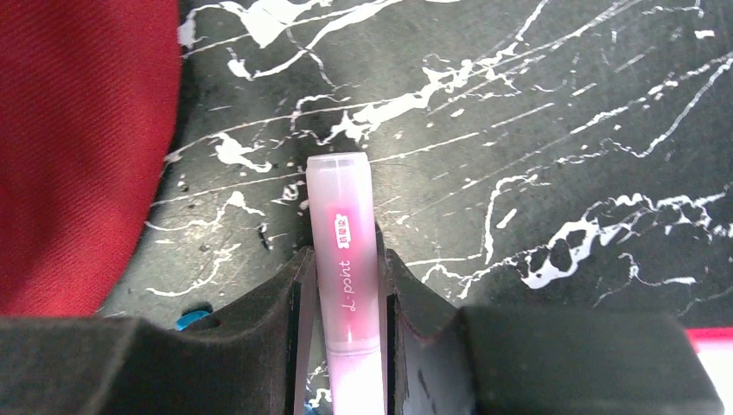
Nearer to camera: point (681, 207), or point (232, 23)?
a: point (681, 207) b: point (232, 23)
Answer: b: point (232, 23)
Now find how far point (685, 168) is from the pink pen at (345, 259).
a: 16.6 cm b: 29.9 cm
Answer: a: 16.6 cm
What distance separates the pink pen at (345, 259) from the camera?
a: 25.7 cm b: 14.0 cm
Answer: b: 14.0 cm
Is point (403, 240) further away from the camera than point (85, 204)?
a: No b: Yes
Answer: b: Yes
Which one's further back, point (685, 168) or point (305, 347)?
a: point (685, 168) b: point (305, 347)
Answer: a: point (685, 168)
